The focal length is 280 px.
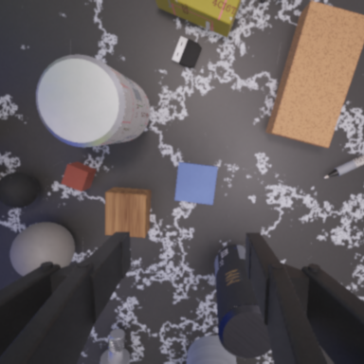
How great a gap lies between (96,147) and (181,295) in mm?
224

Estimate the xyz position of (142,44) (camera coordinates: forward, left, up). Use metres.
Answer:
(0.327, 0.045, 0.157)

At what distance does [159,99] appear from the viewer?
337mm

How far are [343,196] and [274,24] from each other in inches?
8.67

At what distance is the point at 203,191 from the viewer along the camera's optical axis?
1.136 feet

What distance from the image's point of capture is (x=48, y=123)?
24.2cm

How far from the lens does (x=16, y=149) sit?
365 millimetres

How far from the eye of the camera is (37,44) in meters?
0.339

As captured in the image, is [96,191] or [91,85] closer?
[91,85]

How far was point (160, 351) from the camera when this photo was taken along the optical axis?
0.401 m

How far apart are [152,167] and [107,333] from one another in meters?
0.244

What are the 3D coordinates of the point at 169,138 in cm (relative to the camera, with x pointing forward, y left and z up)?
(34.4, 1.4, 5.3)

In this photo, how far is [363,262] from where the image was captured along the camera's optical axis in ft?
1.149

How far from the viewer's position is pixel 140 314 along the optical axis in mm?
393

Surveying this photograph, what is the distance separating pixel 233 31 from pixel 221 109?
0.087 m
